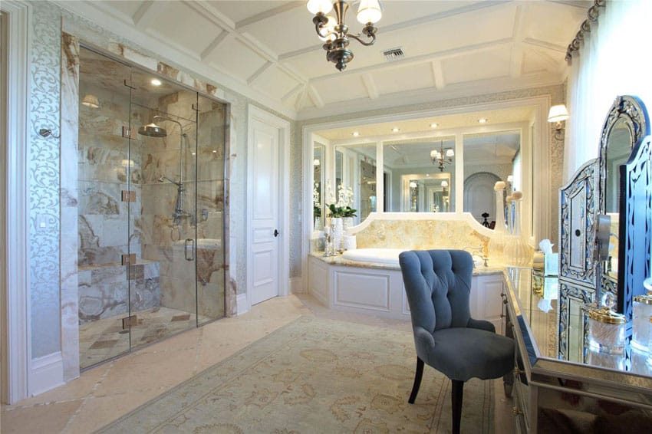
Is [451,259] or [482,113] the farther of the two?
[482,113]

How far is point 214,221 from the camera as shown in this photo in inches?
146

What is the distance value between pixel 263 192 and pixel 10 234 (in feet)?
8.44

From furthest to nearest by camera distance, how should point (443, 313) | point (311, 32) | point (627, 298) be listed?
point (311, 32) > point (443, 313) > point (627, 298)

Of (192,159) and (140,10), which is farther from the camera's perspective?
(192,159)

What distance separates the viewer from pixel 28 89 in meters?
2.09

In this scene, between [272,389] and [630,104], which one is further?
[272,389]

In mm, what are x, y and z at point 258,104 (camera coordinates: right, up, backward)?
(-837, 1401, -4133)

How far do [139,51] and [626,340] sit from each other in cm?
355

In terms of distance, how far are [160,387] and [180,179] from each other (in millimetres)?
2210

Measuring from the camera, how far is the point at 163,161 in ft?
11.9

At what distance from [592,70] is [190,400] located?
11.4ft

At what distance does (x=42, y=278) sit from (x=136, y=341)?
3.47ft

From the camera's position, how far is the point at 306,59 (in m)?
3.70

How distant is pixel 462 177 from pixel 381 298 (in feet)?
6.53

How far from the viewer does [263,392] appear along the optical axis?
2.15 m

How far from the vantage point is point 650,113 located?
4.99 feet

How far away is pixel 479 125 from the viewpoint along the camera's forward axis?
14.1ft

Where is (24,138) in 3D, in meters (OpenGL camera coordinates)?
(-1.88, 0.49, -2.07)

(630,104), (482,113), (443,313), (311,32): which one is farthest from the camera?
(482,113)

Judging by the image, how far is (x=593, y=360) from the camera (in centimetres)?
89

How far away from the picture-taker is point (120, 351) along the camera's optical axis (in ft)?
9.10

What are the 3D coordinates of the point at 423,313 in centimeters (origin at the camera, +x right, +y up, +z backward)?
(56, -56, -190)
